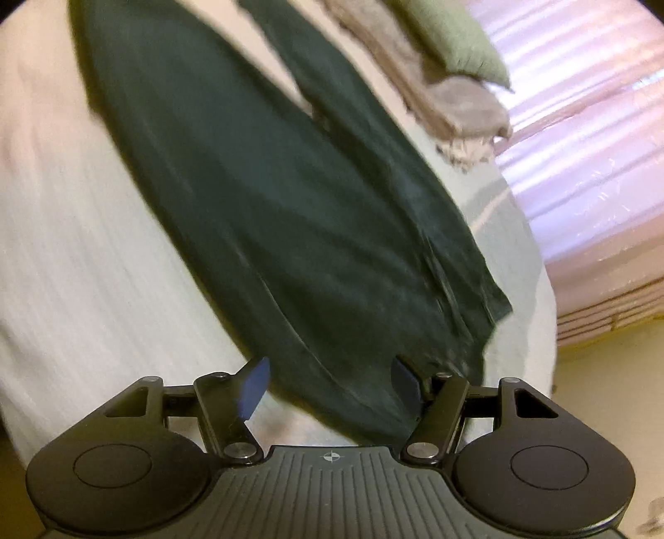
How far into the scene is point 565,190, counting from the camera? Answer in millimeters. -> 1173
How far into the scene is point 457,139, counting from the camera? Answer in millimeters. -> 632
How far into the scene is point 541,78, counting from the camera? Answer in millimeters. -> 1052
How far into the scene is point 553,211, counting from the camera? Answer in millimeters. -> 1255
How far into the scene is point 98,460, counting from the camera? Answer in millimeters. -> 42
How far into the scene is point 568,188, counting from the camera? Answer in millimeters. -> 1159
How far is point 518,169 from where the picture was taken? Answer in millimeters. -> 1333
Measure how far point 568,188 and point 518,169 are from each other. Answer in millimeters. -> 298
